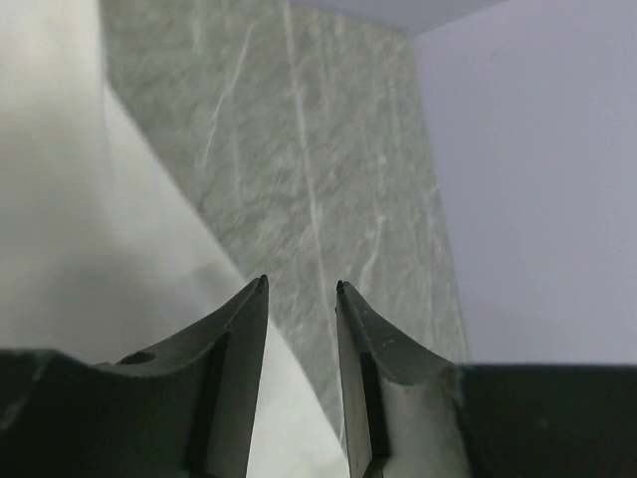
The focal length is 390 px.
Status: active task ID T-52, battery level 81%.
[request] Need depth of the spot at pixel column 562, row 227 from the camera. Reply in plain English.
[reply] 56.1cm, roughly.
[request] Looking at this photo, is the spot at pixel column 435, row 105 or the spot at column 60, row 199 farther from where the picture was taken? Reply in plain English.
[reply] The spot at pixel column 435, row 105 sits farther back.
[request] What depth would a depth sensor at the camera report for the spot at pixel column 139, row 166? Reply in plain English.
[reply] Depth: 16.9cm.
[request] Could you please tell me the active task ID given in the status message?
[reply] The active task ID is T-52.
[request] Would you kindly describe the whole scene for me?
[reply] Two dark gripper fingers reach in from the bottom of a rather blurry view. Beyond them is a grey surface with pale, marble-like streaks, running diagonally between a smooth whitish area on the left and a plain, pale lilac-grey area on the right. No small loose items are plain to see.
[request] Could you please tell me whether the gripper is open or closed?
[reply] The gripper is open, with a gap between its two fingertips.
